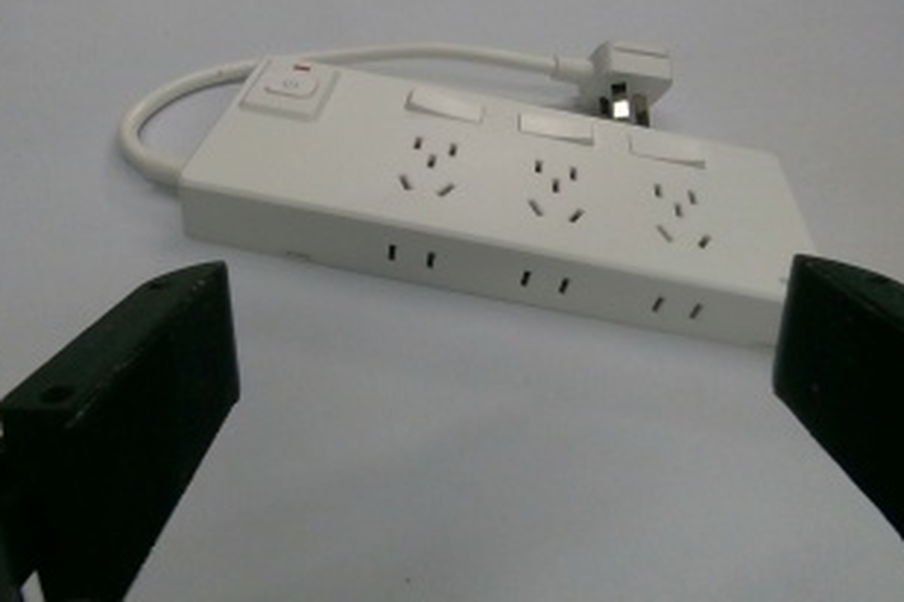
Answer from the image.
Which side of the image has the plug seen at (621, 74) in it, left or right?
Right.
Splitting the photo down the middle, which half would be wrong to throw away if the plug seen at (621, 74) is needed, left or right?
Right.
